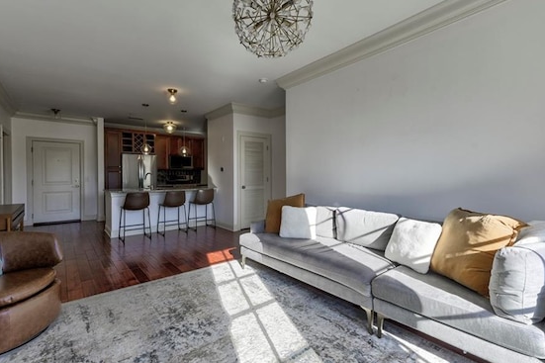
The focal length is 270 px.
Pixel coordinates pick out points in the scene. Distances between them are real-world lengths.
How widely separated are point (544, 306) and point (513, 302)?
14cm

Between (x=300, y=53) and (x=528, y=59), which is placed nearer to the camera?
(x=528, y=59)

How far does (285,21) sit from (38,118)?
695cm

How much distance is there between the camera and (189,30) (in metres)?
2.67

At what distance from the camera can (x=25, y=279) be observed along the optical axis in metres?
1.94

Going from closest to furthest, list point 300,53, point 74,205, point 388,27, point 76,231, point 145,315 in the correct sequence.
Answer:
point 145,315 < point 388,27 < point 300,53 < point 76,231 < point 74,205

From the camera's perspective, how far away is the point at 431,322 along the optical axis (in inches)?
71.0

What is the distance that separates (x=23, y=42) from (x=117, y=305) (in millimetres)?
2954

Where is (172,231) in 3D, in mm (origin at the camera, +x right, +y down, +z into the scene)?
(-2070, 1037, 5491)

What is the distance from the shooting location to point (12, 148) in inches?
226

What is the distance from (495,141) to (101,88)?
205 inches

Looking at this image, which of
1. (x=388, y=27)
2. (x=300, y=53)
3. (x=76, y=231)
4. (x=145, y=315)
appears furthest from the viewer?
(x=76, y=231)

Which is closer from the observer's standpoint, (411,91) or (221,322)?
(221,322)

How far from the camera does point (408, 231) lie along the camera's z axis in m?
2.37

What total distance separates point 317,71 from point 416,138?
5.24 feet

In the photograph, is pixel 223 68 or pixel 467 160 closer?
pixel 467 160

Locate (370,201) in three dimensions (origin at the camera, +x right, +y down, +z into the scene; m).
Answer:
(1.14, 0.23, 3.24)

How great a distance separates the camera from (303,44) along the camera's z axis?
119 inches

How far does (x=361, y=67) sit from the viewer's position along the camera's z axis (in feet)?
10.7

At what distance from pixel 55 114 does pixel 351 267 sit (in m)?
6.99

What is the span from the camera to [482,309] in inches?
65.4

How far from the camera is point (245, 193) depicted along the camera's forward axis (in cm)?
581

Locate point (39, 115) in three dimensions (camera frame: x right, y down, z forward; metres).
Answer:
(-5.38, -1.52, 5.96)
